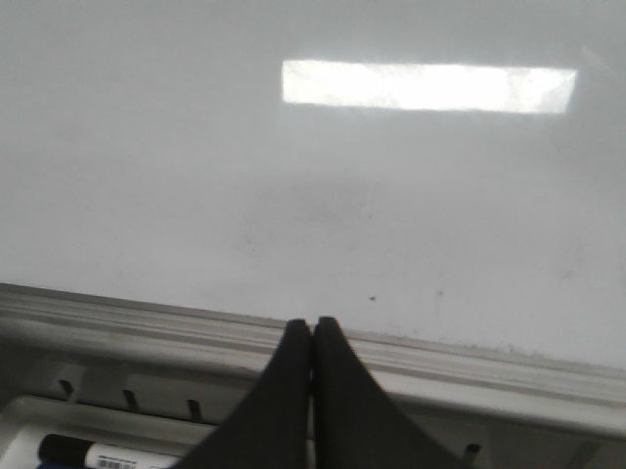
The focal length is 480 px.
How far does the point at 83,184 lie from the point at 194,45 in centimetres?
7.6

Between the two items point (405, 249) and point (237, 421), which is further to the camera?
point (405, 249)

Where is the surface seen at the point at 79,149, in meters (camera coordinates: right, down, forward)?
(-0.103, -0.033, 0.209)

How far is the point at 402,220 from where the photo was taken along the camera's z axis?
197 mm

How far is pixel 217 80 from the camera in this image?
204 millimetres

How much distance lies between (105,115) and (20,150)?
41 mm

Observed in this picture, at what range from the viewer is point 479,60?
0.197 m

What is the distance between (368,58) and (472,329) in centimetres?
12.0

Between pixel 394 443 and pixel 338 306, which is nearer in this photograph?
pixel 394 443

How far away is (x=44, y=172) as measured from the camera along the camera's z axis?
0.211m

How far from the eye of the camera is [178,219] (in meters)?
0.205

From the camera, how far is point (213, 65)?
8.02 inches

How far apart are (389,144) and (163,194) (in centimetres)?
9.8

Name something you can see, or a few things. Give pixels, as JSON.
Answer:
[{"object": "rail", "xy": [147, 323]}]

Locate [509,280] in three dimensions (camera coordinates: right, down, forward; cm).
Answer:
(7.7, 2.3, 19.3)

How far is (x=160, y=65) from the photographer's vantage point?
205mm

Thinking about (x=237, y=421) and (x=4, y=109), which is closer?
(x=237, y=421)

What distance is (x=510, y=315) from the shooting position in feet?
0.633
